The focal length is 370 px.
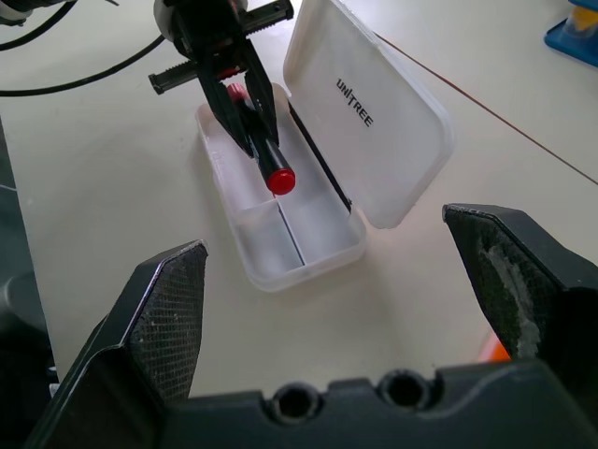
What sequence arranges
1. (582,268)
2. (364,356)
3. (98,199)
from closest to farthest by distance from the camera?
(582,268) → (364,356) → (98,199)

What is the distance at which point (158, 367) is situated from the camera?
2.63 inches

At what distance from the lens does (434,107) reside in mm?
193

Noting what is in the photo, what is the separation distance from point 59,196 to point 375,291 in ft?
0.844

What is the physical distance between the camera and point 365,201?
0.241m

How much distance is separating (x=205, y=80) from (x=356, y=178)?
117mm

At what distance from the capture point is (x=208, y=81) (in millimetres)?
234

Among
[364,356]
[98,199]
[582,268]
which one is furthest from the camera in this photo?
[98,199]

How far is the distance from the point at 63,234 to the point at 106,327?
256 millimetres

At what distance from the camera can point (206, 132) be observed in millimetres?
326

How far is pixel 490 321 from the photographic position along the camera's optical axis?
0.081 m

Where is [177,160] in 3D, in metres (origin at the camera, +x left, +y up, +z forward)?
(0.098, 0.054, 0.311)

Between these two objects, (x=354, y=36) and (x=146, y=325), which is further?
(x=354, y=36)

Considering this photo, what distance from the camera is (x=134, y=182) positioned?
0.299m

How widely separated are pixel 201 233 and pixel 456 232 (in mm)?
207

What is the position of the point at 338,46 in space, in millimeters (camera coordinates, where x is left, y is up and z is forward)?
(-32, 126, 261)

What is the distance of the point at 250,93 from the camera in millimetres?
242

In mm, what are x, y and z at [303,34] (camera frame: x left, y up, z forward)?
(-7, 155, 299)

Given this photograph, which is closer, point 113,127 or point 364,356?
point 364,356

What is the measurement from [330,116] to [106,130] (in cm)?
20.6

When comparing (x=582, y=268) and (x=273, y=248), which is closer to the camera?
(x=582, y=268)

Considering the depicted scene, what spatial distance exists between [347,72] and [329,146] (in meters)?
0.053

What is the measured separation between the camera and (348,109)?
0.838ft
